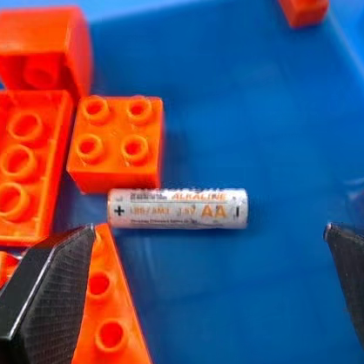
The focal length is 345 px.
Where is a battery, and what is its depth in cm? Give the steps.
Location: (178, 209)
Edges: (107, 209), (247, 209)
Span in the image = 247 - 107 = 140 px
Physical span ≈ 4.9 cm
Distance from the camera = focal length × physical span / span in the image = 345 × 4.9 / 140 = 12.1 cm
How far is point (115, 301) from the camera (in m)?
0.108
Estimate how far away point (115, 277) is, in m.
0.111
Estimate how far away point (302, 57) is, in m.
0.154
